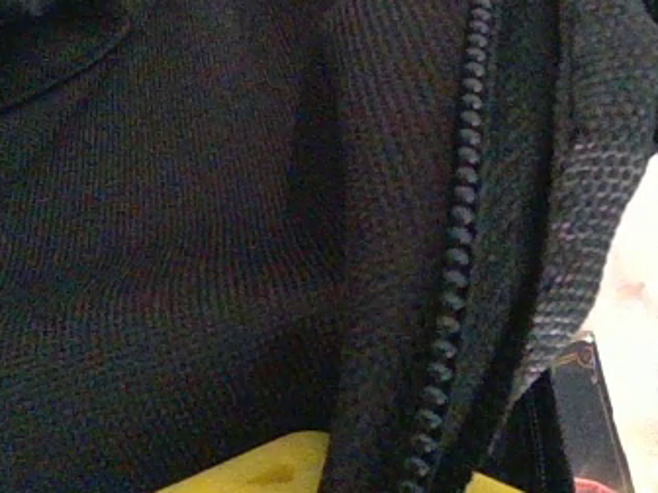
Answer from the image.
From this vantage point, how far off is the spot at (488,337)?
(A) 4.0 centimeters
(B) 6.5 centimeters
B

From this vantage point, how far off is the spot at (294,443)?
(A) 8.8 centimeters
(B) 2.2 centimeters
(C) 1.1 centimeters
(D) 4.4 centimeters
A

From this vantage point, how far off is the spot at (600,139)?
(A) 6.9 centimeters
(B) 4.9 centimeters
A

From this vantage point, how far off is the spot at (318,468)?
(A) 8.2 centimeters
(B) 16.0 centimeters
A

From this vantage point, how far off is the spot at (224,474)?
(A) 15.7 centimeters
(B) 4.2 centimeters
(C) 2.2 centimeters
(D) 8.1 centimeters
D

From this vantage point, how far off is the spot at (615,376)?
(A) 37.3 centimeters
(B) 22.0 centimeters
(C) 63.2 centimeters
A

